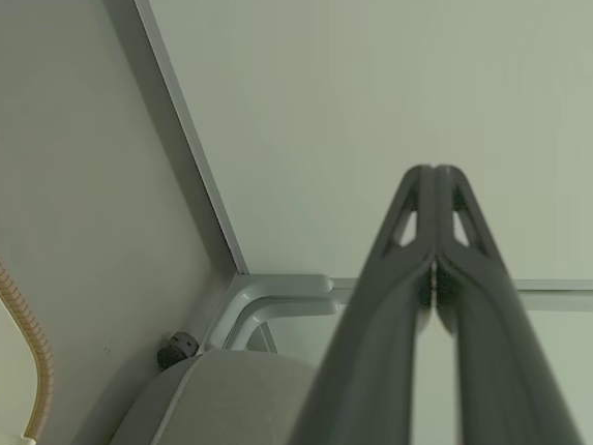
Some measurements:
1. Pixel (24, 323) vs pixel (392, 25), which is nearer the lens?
Pixel (24, 323)
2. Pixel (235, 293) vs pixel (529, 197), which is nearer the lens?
Pixel (529, 197)
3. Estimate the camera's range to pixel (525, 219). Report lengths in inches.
~29.8 inches
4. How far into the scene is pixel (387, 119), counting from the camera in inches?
~28.4 inches
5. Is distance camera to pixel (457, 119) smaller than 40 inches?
Yes
